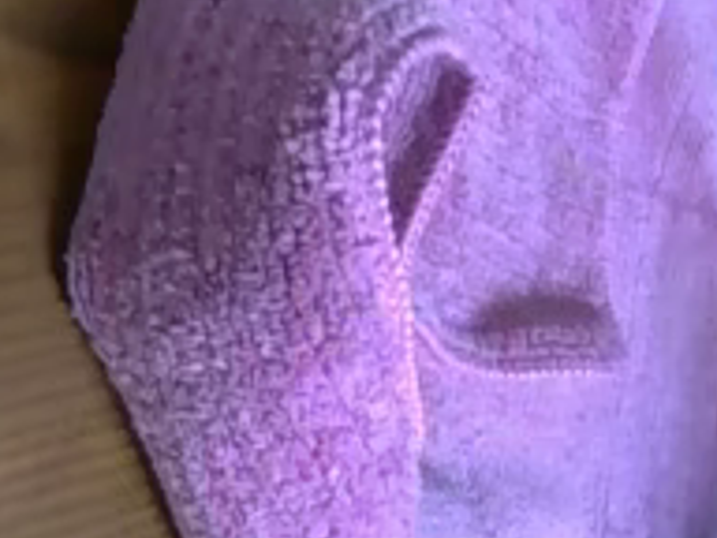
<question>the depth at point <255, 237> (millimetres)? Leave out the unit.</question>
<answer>195</answer>
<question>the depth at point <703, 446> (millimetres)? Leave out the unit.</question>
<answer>342</answer>
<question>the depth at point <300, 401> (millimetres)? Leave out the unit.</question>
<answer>204</answer>
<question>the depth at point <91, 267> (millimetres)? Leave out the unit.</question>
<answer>207</answer>
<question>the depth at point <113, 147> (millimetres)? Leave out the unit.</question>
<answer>210</answer>
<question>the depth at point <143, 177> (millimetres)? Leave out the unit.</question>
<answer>205</answer>
